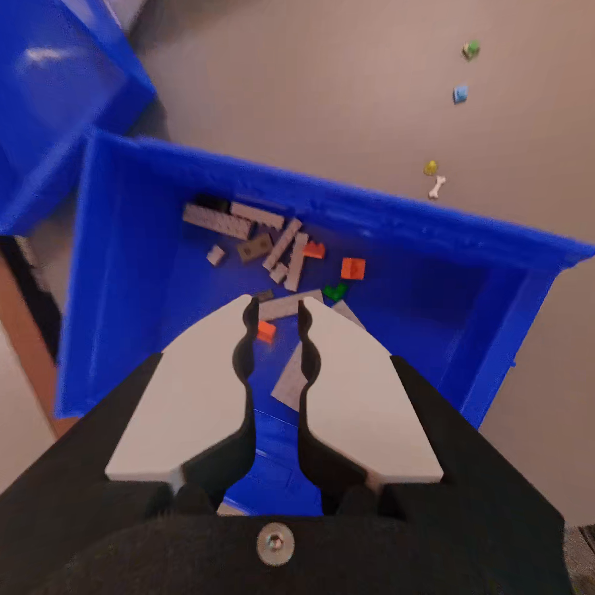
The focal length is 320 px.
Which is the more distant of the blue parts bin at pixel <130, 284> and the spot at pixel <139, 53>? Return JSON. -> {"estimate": "spot at pixel <139, 53>"}
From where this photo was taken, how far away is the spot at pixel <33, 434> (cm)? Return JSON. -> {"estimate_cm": 29.1}
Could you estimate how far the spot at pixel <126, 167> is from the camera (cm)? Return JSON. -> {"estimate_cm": 23.1}
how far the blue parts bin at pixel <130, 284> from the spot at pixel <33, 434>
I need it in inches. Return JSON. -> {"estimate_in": 7.5}
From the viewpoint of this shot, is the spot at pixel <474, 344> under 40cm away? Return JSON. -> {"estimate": true}
